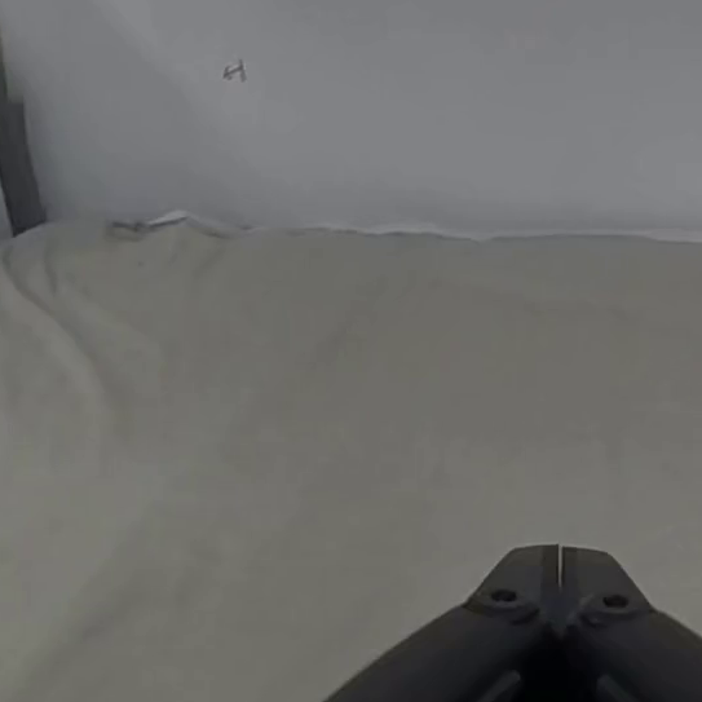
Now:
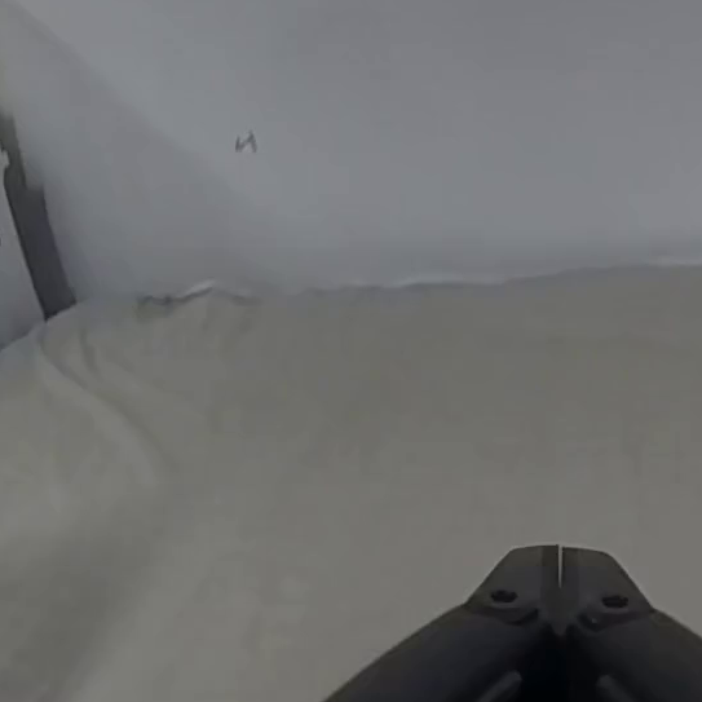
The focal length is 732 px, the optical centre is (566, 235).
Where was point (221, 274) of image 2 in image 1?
[197, 206]
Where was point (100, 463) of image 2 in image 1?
[48, 392]
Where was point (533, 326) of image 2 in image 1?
[518, 289]
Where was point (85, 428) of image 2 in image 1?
[38, 353]
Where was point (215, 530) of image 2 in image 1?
[160, 476]
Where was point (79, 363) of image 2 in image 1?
[41, 285]
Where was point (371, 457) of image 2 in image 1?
[335, 411]
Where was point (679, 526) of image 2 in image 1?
[663, 520]
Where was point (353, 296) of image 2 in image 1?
[331, 240]
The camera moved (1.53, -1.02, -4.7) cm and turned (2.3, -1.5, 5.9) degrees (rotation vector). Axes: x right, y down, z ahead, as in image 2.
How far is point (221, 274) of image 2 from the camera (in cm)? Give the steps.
Same point in image 1: (197, 206)
Lens distortion: too large to triangulate
Depth ≈ 133.9 cm
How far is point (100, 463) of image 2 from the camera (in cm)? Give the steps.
Same point in image 1: (48, 392)
Lens distortion: too large to triangulate
Depth ≈ 67.1 cm
